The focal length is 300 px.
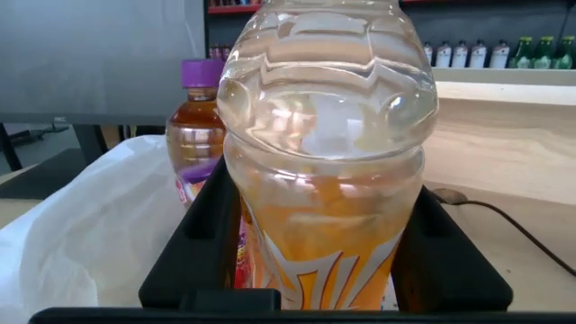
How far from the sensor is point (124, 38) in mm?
441

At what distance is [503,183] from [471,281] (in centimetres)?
46.2

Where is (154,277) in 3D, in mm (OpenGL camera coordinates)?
(-31, -27, -69)

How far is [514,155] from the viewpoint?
0.419m

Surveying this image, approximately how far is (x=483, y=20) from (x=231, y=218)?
1903 millimetres

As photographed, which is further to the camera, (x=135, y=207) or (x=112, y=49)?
(x=112, y=49)

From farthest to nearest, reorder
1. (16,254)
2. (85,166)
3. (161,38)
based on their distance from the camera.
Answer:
(85,166) → (161,38) → (16,254)

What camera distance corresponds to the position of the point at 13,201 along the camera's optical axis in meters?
0.477

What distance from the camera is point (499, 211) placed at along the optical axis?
0.400 metres

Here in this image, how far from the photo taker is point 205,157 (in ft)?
0.654

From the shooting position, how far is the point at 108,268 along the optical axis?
10.34 inches

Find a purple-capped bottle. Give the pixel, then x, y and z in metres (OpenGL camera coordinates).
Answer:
(200, 135), at (-0.059, 0.017, -0.199)

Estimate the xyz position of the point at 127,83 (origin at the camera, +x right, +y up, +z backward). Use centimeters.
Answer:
(-24.9, 12.1, -45.6)

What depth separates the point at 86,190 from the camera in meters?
0.210

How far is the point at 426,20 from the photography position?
5.263ft

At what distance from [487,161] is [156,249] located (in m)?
0.461

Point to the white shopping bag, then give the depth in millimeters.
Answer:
[81,235], 222 millimeters

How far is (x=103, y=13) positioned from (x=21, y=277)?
0.410 meters
